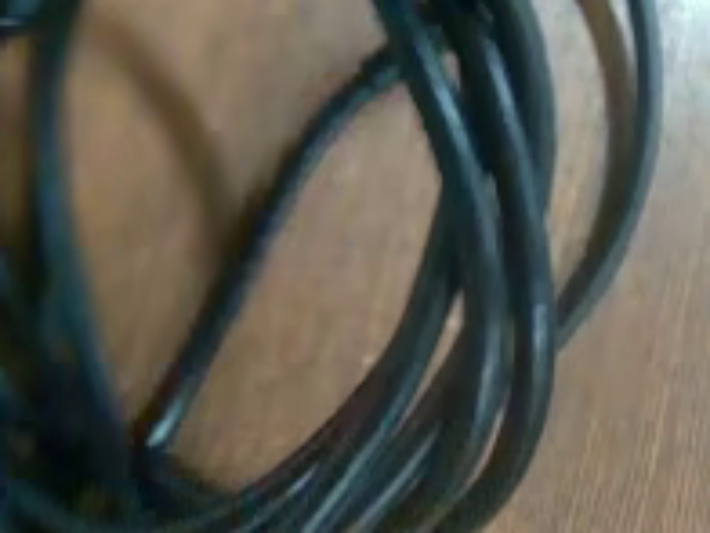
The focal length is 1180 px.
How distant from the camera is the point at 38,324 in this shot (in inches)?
8.79

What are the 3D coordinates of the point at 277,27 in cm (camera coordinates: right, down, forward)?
(-1.5, -4.8, 23.7)

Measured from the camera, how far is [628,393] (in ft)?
0.777

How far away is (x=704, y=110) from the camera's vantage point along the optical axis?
0.802 feet

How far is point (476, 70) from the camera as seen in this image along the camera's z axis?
0.536 ft

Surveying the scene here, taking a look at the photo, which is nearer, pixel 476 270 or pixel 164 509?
pixel 476 270

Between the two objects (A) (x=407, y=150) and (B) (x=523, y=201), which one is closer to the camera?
(B) (x=523, y=201)

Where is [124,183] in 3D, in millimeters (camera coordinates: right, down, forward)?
(-43, -16, 231)

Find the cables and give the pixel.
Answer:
[222, 168]

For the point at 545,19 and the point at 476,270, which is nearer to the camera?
the point at 476,270

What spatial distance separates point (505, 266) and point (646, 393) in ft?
0.269

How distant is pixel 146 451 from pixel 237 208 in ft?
0.160

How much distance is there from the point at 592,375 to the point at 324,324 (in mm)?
55

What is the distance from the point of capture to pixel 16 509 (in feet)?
0.677

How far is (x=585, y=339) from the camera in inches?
9.32

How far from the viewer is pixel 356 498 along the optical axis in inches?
7.08

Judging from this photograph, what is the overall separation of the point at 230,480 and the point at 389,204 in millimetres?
61

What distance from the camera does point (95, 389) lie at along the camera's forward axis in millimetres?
220
